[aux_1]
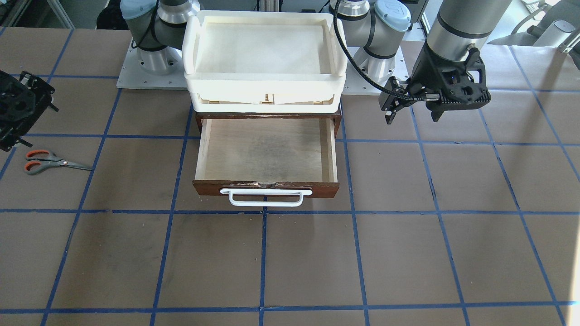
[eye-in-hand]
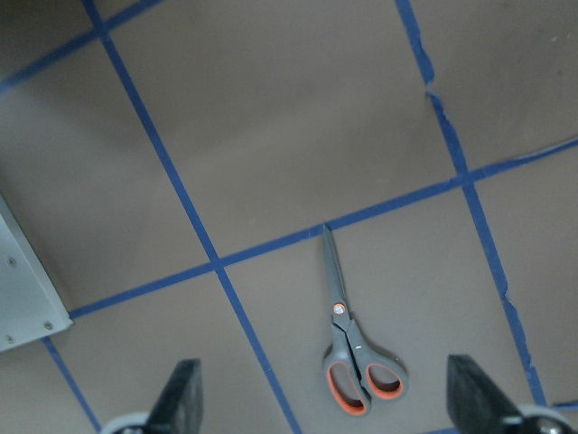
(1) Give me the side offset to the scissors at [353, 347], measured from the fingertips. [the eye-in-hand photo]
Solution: 4.5cm to the right
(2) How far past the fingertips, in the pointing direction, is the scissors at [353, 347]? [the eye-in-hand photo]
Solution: 22.8cm
